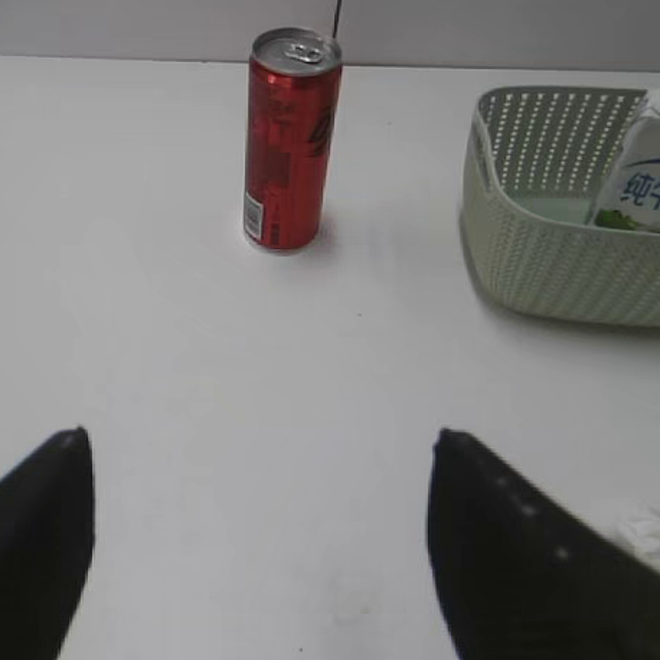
how much to nudge the hand left or right for the basket located at column 562, row 264
Give it in cm.
The lateral offset of the basket located at column 562, row 264 from the gripper fingertips is 18.2 cm to the right.
Tell me which way, left or right, the TCP should go for the milk located at column 656, row 185.
From the hand's current position, the milk located at column 656, row 185 is to the right.
What advance is still needed to bring the fingertips level with the milk located at column 656, row 185 in cm?
The gripper's remaining advance to be level with the milk located at column 656, row 185 is 36.0 cm.
